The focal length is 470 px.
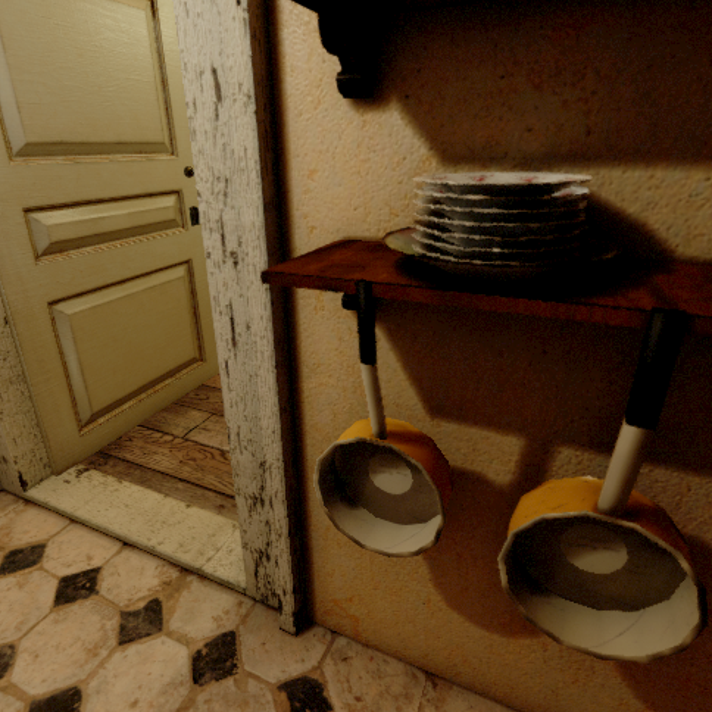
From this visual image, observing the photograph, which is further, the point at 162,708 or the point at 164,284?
the point at 164,284

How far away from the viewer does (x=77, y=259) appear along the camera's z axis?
1.91 m

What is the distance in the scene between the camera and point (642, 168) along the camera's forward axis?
2.29 feet

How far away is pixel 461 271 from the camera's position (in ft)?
2.03

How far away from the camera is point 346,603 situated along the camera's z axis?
53.7 inches

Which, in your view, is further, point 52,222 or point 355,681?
point 52,222

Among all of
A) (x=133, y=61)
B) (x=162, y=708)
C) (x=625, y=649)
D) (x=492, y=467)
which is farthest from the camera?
(x=133, y=61)

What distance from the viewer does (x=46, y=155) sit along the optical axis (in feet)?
5.69

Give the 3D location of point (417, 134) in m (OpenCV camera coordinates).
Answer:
(0.11, -0.39, 0.80)

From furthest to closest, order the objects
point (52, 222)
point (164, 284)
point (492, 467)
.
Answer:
point (164, 284) > point (52, 222) > point (492, 467)

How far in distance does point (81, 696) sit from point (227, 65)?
1.56 meters

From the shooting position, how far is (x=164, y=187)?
226 centimetres

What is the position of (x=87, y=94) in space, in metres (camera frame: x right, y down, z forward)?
(-1.09, -1.06, 1.82)

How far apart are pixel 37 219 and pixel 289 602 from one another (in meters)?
1.63

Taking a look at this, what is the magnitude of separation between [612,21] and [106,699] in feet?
5.90

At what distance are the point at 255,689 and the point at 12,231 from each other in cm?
170

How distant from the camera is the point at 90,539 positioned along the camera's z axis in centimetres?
175

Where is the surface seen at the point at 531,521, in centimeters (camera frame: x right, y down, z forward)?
(26, 25, 73)

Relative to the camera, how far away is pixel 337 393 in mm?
1091

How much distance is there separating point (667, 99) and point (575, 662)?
1.14 meters

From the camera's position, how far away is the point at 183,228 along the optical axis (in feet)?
8.01

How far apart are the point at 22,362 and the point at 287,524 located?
1312 mm

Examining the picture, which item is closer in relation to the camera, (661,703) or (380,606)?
(661,703)
